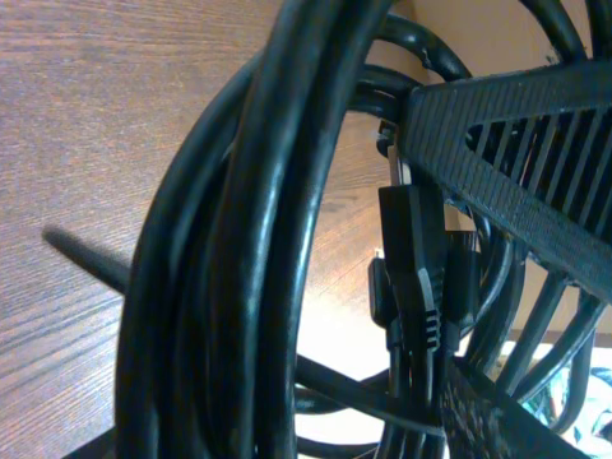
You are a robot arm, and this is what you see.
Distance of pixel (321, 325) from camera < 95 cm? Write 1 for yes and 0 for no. 1
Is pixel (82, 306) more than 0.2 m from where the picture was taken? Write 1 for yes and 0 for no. 1
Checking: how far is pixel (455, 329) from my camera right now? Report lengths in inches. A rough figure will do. Depth: 4 in.
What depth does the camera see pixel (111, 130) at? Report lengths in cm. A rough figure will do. Its depth is about 29 cm.
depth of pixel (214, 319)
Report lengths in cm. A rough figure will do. The depth is 7 cm.
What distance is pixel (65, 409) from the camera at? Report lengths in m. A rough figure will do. The depth is 0.25 m.
